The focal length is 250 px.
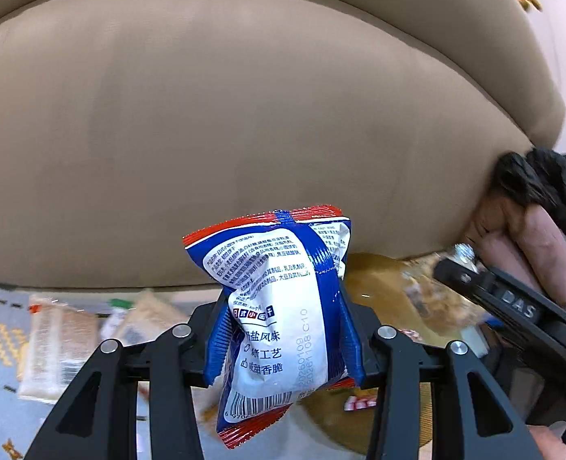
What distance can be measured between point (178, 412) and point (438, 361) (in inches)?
3.13

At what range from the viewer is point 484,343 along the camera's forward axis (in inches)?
14.36

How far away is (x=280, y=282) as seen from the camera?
0.093 metres

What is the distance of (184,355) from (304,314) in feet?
0.155

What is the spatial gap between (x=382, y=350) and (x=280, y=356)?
1.52 inches

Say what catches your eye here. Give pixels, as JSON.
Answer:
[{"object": "gold plate", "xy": [380, 291]}]

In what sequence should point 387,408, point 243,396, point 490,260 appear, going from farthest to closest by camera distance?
1. point 490,260
2. point 243,396
3. point 387,408

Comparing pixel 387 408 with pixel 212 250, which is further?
pixel 212 250

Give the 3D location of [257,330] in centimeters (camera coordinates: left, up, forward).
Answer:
(1.0, -3.8, 8.8)

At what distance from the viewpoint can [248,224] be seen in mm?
110

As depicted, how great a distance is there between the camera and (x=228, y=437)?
9.2 centimetres

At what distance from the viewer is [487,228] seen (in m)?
0.415

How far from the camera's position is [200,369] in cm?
6.4

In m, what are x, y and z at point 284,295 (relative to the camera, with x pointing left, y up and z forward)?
(-0.001, -0.024, 0.092)

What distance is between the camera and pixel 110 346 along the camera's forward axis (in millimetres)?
63

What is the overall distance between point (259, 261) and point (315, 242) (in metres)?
0.026

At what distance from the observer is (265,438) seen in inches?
8.62

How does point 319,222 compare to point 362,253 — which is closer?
point 319,222
